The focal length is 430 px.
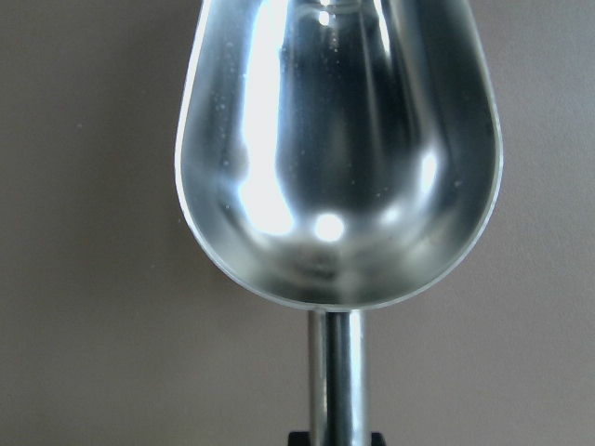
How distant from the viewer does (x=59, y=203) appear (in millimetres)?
194

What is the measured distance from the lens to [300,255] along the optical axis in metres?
0.13

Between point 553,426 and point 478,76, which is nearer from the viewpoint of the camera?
point 478,76

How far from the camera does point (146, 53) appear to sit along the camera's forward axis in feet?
0.61

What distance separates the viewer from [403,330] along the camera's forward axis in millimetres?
195

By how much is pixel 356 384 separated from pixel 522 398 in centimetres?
13.5

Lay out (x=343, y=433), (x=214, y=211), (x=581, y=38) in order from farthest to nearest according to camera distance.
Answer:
(x=581, y=38), (x=214, y=211), (x=343, y=433)

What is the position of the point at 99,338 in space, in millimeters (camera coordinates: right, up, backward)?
(-92, -55, -200)

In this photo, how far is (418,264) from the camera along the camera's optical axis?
0.450ft

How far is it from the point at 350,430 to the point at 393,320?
102 mm

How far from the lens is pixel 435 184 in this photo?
14.7cm

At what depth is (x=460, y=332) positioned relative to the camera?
0.19 metres

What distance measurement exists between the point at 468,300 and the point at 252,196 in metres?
0.12

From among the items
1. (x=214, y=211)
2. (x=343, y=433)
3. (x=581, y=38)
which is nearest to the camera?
(x=343, y=433)

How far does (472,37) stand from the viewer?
15.3 centimetres

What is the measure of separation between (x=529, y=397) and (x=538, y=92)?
0.446ft

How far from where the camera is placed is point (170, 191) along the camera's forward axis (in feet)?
0.63

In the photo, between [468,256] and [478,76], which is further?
[468,256]

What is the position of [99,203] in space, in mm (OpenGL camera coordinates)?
(-89, 8, -194)

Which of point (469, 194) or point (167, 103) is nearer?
point (469, 194)

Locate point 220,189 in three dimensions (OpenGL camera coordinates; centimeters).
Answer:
(-2.4, 1.0, -13.4)

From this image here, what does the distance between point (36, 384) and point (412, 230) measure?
0.618 feet

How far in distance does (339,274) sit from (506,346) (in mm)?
113
